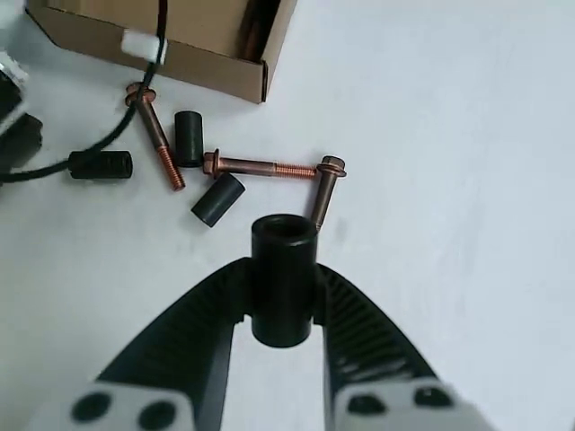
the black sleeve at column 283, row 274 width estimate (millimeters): 20
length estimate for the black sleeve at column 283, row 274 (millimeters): 42
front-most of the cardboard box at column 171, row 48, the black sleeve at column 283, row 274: black sleeve
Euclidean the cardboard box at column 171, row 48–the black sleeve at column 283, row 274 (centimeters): 17.5
